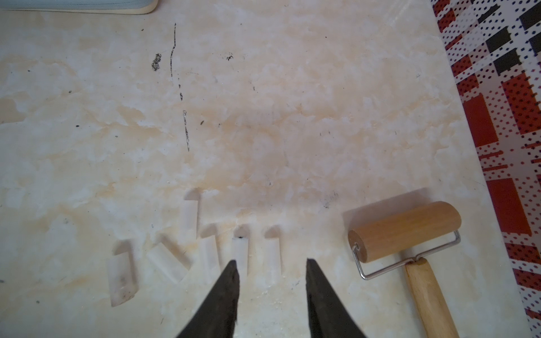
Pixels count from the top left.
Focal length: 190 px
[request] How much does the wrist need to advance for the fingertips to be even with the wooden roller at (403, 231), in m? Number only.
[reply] 0.069
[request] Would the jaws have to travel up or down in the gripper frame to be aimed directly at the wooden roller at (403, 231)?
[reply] down
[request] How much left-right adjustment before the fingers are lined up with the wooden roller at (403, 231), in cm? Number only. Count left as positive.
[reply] -12.0
